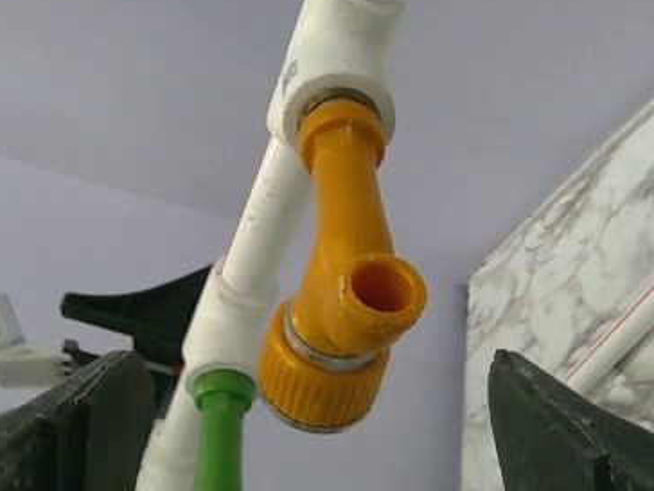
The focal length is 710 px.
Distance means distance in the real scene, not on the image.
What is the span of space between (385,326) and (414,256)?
2.889 feet

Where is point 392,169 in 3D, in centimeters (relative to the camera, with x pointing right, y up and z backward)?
(8.1, 9.2, -87.4)

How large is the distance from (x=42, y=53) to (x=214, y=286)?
1.848 feet

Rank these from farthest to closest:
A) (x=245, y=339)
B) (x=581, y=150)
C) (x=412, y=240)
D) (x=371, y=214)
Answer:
1. (x=412, y=240)
2. (x=581, y=150)
3. (x=245, y=339)
4. (x=371, y=214)

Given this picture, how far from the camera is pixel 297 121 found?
9.00 inches

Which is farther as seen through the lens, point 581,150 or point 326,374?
point 581,150

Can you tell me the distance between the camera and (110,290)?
0.895 metres

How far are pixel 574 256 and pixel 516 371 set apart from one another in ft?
2.254

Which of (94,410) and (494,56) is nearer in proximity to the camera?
(94,410)

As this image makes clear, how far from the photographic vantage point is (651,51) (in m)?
0.671

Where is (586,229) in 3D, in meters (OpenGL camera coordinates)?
(0.284, 0.017, -0.763)

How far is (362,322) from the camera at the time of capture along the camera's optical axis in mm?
163

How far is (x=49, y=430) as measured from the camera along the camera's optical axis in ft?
0.331

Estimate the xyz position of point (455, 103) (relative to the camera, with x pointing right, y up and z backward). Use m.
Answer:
(0.139, 0.153, -0.765)

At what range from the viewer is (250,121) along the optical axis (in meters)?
0.828

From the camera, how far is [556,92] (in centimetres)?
73.2

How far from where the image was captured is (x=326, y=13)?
233 millimetres

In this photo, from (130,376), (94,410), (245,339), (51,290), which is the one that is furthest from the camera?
(51,290)

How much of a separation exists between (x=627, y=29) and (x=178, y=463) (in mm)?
549

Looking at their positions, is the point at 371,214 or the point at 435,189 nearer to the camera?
the point at 371,214

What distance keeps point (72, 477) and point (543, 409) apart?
7.3cm

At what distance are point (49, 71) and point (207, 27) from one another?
206 millimetres

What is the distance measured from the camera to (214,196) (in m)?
0.965
